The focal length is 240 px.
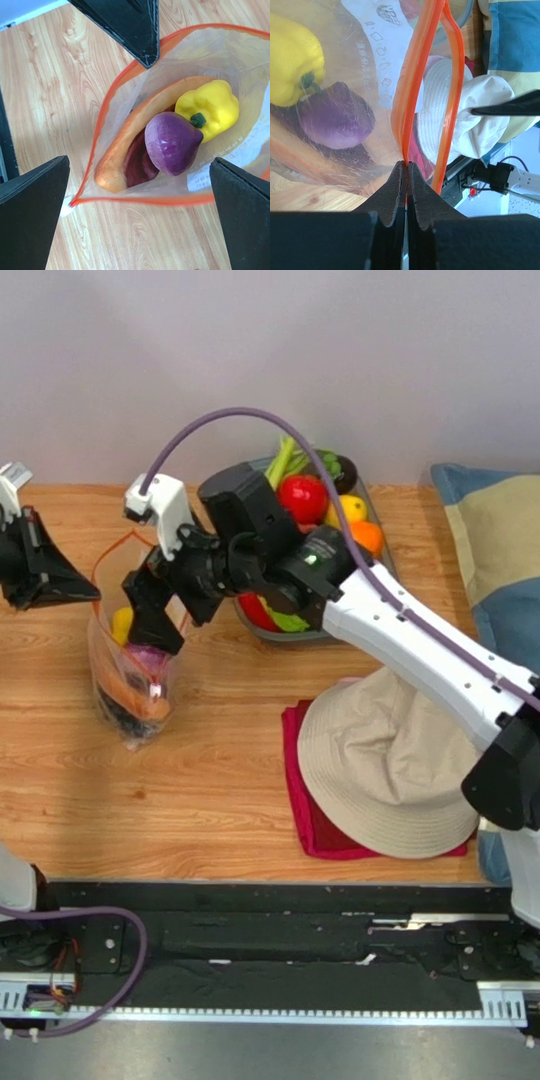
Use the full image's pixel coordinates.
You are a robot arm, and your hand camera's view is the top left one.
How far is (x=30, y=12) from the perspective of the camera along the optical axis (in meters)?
0.510

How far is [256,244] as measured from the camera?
0.089 metres

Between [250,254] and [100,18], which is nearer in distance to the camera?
[250,254]

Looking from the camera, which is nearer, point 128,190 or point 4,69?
point 128,190

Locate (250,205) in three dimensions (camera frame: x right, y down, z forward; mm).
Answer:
(45, 28, 93)

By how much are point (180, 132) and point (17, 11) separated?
0.472 metres

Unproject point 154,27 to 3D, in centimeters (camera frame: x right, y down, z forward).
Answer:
(1.3, -6.9, 15.4)

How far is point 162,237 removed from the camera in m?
0.381

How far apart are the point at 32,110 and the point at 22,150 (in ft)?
0.252

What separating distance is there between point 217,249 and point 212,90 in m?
0.241

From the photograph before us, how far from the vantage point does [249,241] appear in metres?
0.095

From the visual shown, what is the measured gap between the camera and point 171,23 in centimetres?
44.6

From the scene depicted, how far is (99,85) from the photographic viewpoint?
0.446 m

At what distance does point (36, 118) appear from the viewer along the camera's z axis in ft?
1.487

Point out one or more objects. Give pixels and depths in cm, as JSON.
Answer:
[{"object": "yellow pepper", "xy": [211, 106], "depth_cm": 29.3}, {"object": "long orange root", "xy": [124, 152], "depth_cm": 29.9}, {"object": "purple onion", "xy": [172, 143], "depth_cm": 26.2}]

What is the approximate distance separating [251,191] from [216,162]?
0.045m

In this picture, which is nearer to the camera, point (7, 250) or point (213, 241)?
point (7, 250)

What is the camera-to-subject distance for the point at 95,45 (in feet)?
1.518
